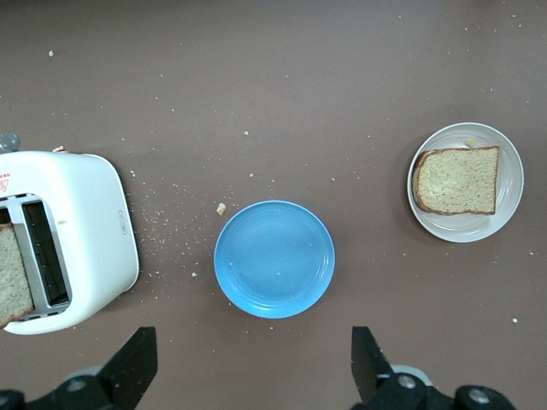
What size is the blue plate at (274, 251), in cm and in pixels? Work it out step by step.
Actual span ≈ 19.7 cm
Edges: (214, 259), (334, 259)
Apparent span = 334 - 214 = 120 px
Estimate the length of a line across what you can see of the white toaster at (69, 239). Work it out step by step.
Actual span ≈ 21.8 cm
Edges: (65, 153), (73, 325)
Apparent span = √((73 - 65)² + (325 - 153)²) = 172 px
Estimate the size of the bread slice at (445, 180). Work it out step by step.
Actual span ≈ 14.0 cm
Edges: (413, 180), (496, 180)
Apparent span = 496 - 413 = 83 px
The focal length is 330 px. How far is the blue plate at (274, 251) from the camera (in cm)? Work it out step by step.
Distance from the camera = focal length × actual span / apparent span = 330 × 19.7 / 120 = 54.2 cm
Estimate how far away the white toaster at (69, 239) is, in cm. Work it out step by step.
Distance from the camera = focal length × actual span / apparent span = 330 × 21.8 / 172 = 41.8 cm
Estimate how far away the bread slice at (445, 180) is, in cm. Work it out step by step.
Distance from the camera = focal length × actual span / apparent span = 330 × 14.0 / 83 = 55.7 cm
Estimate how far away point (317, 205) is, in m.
0.56
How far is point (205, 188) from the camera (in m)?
0.55
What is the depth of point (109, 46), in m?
0.52
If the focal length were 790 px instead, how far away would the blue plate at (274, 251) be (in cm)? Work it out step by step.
Distance from the camera = focal length × actual span / apparent span = 790 × 19.7 / 120 = 129.7 cm
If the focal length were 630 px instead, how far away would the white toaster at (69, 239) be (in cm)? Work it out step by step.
Distance from the camera = focal length × actual span / apparent span = 630 × 21.8 / 172 = 79.8 cm
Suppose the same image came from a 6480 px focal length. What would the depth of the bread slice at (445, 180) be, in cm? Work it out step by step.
Distance from the camera = focal length × actual span / apparent span = 6480 × 14.0 / 83 = 1093.0 cm
